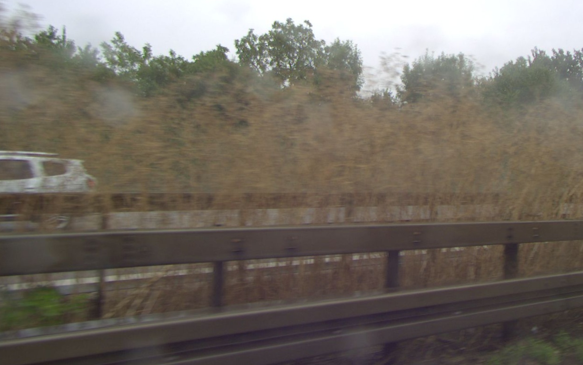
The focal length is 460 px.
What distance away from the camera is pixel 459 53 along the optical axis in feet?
14.7

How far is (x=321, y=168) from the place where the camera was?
11.1ft

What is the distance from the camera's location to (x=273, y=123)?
12.9 ft

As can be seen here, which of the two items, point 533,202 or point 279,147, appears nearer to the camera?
point 279,147

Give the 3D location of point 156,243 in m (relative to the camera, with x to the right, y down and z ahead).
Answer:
(-0.71, 0.31, 2.56)

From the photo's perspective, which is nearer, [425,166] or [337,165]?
[337,165]

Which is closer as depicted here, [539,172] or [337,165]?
[337,165]

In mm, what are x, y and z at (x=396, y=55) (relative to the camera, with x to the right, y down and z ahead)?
(951, -1103, 4086)

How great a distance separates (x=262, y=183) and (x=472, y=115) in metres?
2.30

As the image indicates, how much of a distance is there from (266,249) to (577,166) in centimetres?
406

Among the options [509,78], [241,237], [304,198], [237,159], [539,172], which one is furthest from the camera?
[509,78]

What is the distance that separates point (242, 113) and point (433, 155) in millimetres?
1916

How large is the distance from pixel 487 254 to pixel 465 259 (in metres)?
0.41

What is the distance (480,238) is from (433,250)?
1.57 ft

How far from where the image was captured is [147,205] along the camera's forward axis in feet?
11.5

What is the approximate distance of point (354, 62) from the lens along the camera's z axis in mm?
3972

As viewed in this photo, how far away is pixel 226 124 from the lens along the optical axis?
406 cm

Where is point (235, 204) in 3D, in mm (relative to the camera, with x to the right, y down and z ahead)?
(-402, 150, 3406)

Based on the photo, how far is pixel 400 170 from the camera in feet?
11.9

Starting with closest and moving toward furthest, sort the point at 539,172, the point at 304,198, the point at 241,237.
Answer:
1. the point at 241,237
2. the point at 304,198
3. the point at 539,172

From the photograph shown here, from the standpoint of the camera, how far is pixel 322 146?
3702 millimetres

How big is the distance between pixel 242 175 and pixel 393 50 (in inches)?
75.6

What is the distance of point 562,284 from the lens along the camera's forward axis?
3.86 m
